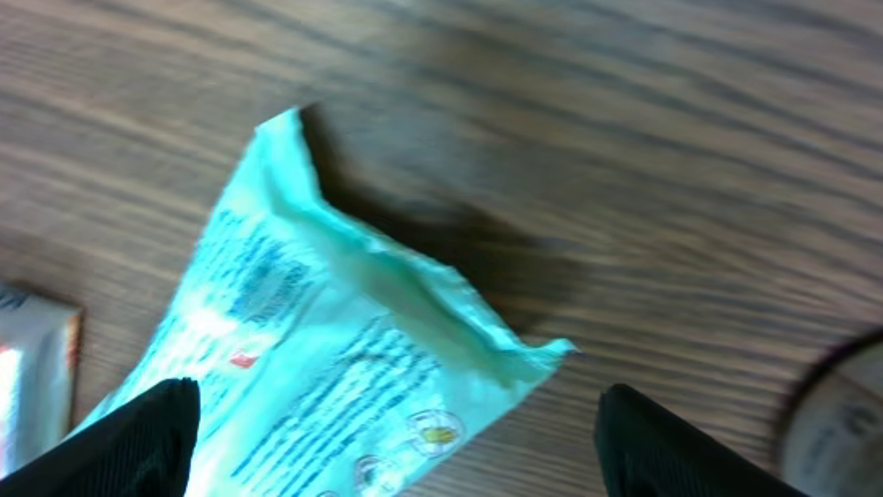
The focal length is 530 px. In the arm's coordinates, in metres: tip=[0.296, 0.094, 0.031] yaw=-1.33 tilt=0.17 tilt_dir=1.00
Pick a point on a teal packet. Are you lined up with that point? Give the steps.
Teal packet: pixel (351, 356)
Going straight down, the gripper lands at: (406, 366)
Gap right in the image ~ -0.011 m
Gap up in the image ~ 0.002 m
Image right, in the arm's axes = (cos(yaw), sin(yaw)) = (cos(-1.33), sin(-1.33)) = (0.238, -0.971)
Image up, in the arm's axes = (-sin(yaw), cos(yaw)) = (0.971, 0.238)
Move = gap right * image right + gap up * image up = -0.011 * (0.238, -0.971) + 0.002 * (0.971, 0.238) = (-0.001, 0.011) m
New position = tip + move = (0.296, 0.094) + (-0.001, 0.011) = (0.295, 0.105) m
Length of the move = sqrt((-0.001)**2 + 0.011**2) = 0.011 m
Lined up (within 0.02 m)? 0.011 < 0.02, so yes
